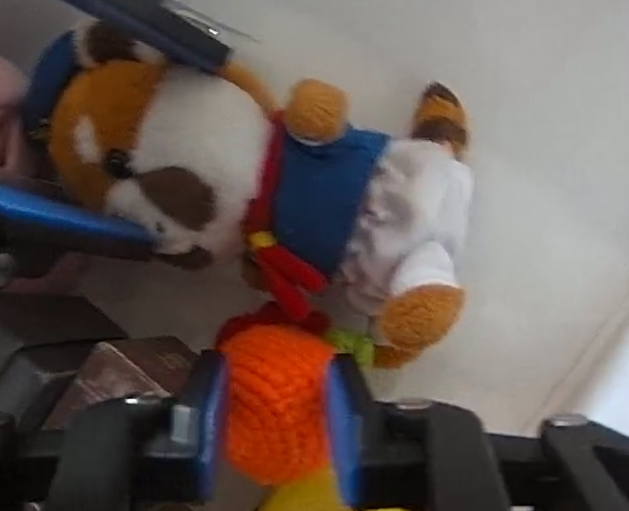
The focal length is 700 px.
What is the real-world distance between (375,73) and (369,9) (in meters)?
0.02

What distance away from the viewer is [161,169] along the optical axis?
0.584 feet

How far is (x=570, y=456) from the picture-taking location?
0.273 feet

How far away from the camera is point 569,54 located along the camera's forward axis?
0.23 meters

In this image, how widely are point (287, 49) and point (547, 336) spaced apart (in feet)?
0.43

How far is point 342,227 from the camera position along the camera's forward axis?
19.1cm

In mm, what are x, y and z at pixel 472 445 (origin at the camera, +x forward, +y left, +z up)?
(88, -20, -24)

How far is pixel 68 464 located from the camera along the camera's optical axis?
3.08 inches

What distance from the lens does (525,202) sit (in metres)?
0.23

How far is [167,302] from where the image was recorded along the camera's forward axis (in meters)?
0.24

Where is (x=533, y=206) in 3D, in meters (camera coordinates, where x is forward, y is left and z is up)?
(0.231, -0.073, 0.015)

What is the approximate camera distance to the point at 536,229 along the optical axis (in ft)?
0.76

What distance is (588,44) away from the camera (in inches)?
9.15

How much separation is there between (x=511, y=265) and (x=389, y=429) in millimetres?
142

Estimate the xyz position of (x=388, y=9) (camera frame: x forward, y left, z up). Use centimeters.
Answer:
(23.7, -2.6, 8.4)
